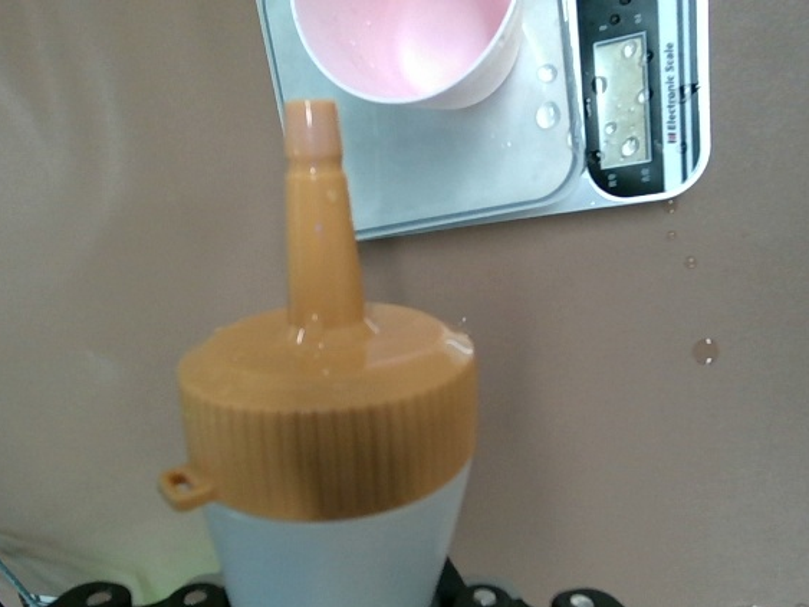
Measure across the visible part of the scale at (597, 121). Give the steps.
Real span ≈ 16.8 cm
Edges: (341, 119), (709, 119)
Span in pixels = 709 - 341 = 368 px
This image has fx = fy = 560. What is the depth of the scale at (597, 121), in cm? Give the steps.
Depth = focal length × real span / span in pixels = 560 × 16.8 / 368 = 25.6 cm
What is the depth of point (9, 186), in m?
0.405
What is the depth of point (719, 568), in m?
0.308
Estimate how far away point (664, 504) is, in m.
0.309
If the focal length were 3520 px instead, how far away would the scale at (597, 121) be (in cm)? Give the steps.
Depth = focal length × real span / span in pixels = 3520 × 16.8 / 368 = 160.7 cm
